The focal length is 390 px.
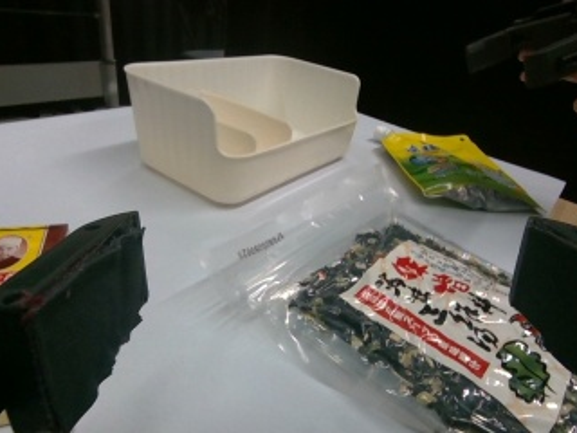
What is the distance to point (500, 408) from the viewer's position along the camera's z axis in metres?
0.180

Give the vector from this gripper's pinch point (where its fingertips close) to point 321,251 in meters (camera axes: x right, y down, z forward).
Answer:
(0.015, 0.020, 0.189)

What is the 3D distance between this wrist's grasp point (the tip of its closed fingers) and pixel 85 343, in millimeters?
67

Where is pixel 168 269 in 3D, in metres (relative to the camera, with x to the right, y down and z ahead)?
(-0.080, 0.036, 0.262)

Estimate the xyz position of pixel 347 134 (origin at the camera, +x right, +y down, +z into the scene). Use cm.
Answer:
(6.6, -9.3, 44.2)

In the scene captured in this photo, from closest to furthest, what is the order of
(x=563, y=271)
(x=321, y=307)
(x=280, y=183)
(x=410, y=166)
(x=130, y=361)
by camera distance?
1. (x=563, y=271)
2. (x=130, y=361)
3. (x=321, y=307)
4. (x=280, y=183)
5. (x=410, y=166)

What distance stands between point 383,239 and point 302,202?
0.320 feet

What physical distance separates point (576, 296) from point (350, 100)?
0.414 m

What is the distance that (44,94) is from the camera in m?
1.661

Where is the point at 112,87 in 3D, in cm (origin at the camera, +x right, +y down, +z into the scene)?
(-80.3, -58.9, 178.8)

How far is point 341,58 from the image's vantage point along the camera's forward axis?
3.584ft

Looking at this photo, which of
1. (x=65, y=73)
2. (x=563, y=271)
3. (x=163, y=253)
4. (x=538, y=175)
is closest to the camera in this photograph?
(x=563, y=271)

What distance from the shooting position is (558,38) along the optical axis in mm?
323

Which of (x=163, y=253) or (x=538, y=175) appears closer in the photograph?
(x=163, y=253)

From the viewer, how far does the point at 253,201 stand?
357 millimetres

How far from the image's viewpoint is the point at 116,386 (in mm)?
186

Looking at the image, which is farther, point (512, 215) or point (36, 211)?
point (512, 215)

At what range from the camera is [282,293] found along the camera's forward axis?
25.7cm

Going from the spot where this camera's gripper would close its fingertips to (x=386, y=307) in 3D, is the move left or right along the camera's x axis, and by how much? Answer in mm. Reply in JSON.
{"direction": "right", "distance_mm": 47}

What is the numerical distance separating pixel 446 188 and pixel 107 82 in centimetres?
179.2

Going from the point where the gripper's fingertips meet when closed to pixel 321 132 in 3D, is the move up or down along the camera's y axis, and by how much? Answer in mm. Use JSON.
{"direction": "up", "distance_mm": 92}

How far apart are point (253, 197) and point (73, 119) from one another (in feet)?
0.891

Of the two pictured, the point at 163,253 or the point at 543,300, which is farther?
the point at 163,253

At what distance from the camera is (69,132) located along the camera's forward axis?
433mm

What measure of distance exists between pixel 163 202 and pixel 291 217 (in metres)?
0.110

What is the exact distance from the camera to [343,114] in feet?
1.540

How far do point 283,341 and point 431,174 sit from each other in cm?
27.1
